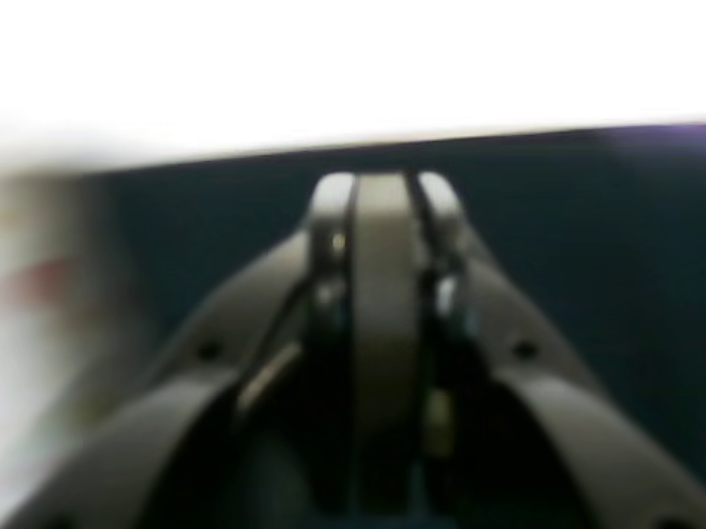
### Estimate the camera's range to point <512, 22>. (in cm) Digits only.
23.8

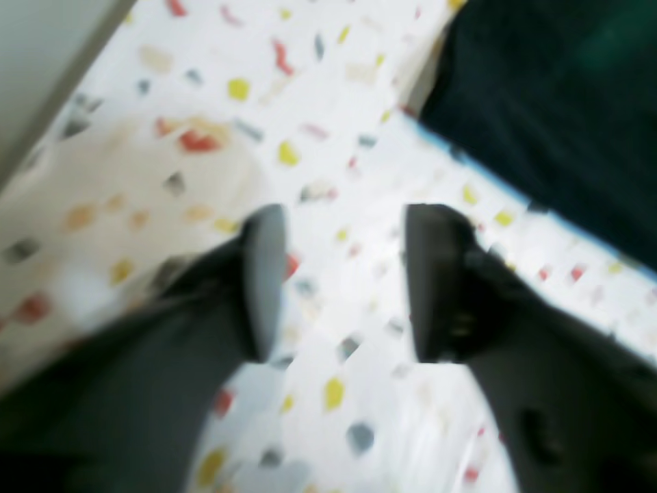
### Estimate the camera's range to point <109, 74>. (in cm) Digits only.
15.8

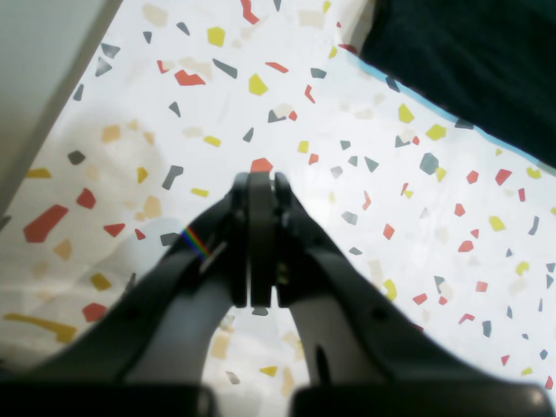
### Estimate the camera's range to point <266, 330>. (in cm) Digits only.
17.2

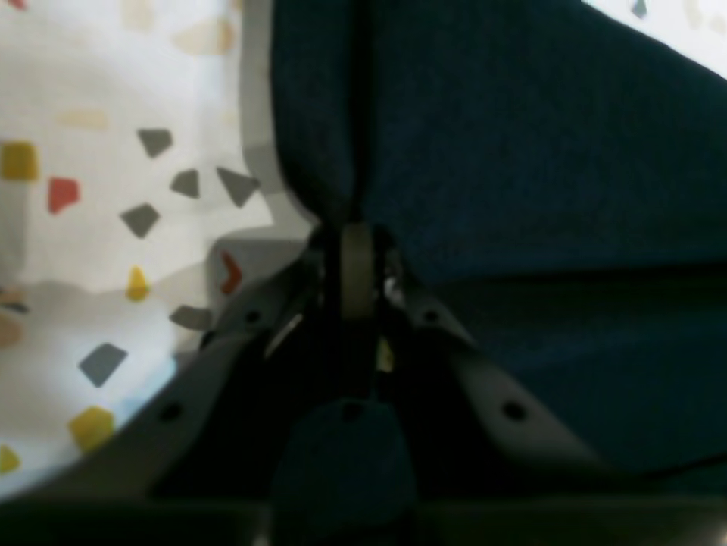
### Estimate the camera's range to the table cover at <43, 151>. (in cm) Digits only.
8.6

